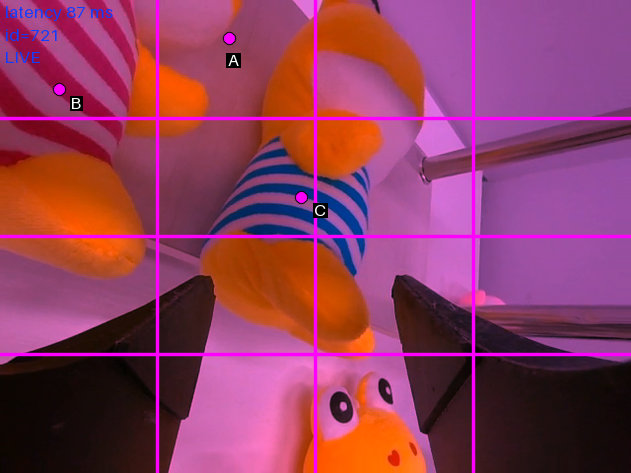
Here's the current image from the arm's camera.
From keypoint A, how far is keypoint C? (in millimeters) Roughly 122 mm.
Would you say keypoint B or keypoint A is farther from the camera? Keypoint A.
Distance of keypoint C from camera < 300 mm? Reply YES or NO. YES.
